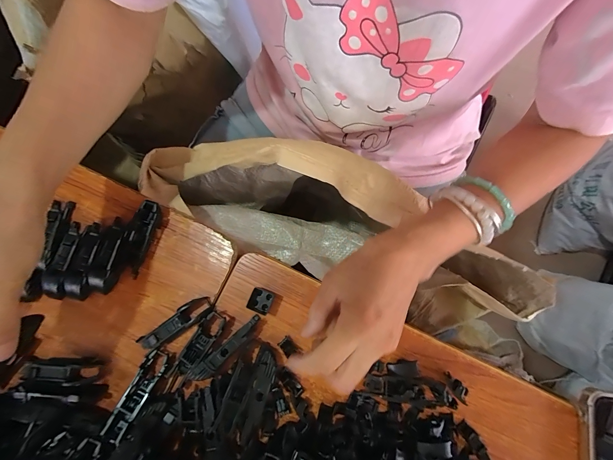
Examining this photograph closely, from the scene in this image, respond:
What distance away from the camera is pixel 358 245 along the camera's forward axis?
367 mm

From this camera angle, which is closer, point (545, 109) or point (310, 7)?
point (310, 7)

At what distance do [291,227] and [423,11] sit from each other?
0.860 feet

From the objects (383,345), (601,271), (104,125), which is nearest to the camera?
(383,345)

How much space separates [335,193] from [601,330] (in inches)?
29.25

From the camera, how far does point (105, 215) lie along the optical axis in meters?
0.270

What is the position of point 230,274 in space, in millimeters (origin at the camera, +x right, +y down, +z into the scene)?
(-73, 43, 260)

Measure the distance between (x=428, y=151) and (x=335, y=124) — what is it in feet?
0.414

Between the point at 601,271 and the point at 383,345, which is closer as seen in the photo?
the point at 383,345

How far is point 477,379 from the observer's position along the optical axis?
24.4 centimetres

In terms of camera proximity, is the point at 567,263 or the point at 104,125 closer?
the point at 104,125

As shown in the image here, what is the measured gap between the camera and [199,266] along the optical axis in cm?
26.1

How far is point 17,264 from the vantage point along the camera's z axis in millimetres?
169

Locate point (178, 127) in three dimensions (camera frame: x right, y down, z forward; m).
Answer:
(-0.251, -0.202, 0.532)

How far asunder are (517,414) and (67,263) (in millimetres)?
432

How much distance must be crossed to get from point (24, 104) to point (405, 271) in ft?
0.993

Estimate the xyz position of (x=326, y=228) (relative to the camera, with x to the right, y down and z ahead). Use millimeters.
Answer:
(28, -3, 382)

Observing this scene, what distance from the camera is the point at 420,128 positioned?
320 millimetres

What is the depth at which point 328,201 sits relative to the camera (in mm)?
568

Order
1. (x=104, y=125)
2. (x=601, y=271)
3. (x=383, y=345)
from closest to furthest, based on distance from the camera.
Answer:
(x=383, y=345) → (x=104, y=125) → (x=601, y=271)

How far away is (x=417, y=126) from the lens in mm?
316

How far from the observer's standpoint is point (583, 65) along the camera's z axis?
0.180 metres

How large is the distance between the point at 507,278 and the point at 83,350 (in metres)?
0.429
